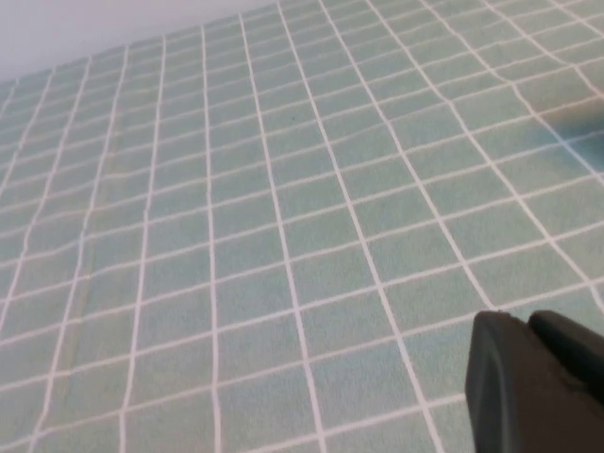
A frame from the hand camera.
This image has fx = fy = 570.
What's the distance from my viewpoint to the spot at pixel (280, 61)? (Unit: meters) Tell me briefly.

About 0.579m from the camera.

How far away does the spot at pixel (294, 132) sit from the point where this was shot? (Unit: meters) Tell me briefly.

Roughly 0.466m.

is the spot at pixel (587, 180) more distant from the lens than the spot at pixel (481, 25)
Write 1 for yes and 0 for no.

0

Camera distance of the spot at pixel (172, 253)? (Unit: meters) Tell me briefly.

Approximately 0.386m.

